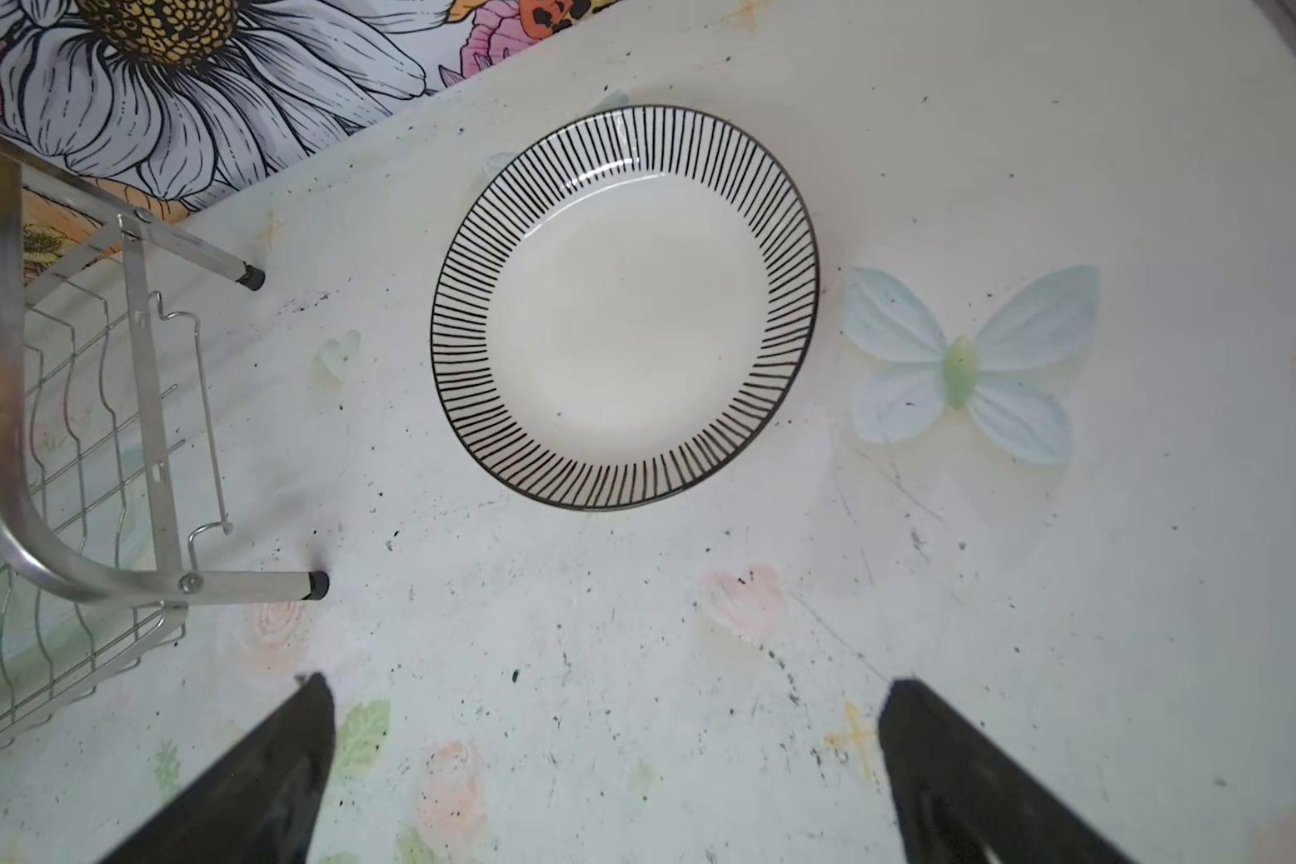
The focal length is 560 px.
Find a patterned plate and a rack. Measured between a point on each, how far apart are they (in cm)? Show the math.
Patterned plate: at (627, 307), depth ≈ 31.5 cm
Rack: at (44, 581), depth ≈ 22.3 cm
Difference in the image plane ≈ 26.2 cm
Depth difference = 31.5 - 22.3 = 9.2 cm
Distance = sqrt(difference in the image plane^2 + depth difference^2) = sqrt(26.2^2 + 9.2^2) = 27.8 cm
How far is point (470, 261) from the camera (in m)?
0.323
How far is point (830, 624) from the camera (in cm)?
24.8
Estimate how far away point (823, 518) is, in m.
0.259
